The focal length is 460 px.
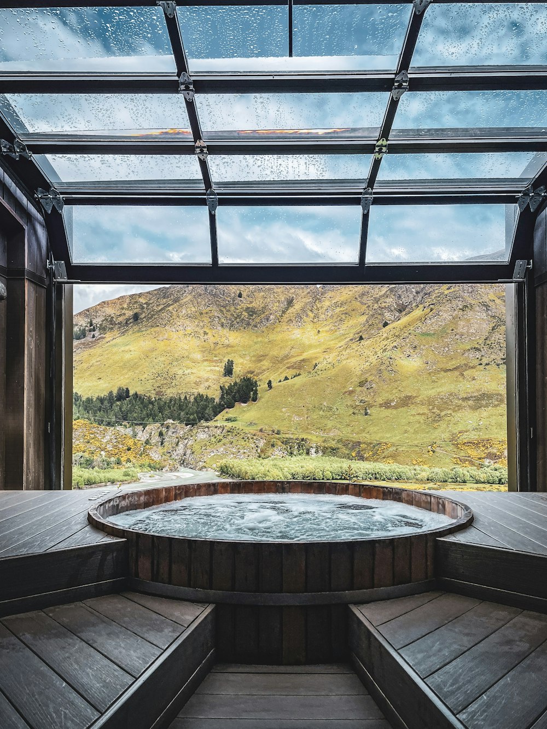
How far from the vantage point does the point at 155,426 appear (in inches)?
446

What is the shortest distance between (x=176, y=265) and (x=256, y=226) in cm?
78

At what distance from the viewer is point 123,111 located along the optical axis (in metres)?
3.10

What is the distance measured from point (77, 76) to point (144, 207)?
1244 millimetres

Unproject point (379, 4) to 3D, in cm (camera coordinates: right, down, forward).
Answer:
(56, -191, 245)

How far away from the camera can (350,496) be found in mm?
3387

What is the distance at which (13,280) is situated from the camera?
11.8ft

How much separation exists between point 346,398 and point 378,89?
10170mm

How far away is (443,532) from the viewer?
1.99 meters

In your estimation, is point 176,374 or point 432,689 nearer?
point 432,689

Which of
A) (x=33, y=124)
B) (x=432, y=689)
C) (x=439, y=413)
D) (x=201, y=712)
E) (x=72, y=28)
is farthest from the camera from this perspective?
(x=439, y=413)

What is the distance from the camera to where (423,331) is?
42.8 ft

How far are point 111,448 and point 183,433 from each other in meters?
1.69

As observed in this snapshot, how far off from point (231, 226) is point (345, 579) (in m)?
3.09

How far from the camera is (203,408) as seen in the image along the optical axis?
1183 centimetres

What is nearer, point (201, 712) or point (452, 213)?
point (201, 712)

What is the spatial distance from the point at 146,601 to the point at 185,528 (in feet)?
2.51

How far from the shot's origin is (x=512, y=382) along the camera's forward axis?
400cm

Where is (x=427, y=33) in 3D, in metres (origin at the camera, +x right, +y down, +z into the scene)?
(0.85, -1.83, 2.55)

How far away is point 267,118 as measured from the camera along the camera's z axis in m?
3.19

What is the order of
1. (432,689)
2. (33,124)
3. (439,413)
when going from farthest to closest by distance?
(439,413)
(33,124)
(432,689)

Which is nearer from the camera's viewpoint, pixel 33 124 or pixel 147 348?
pixel 33 124

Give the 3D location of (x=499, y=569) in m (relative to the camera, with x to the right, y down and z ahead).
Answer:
(0.86, 0.78, 1.77)
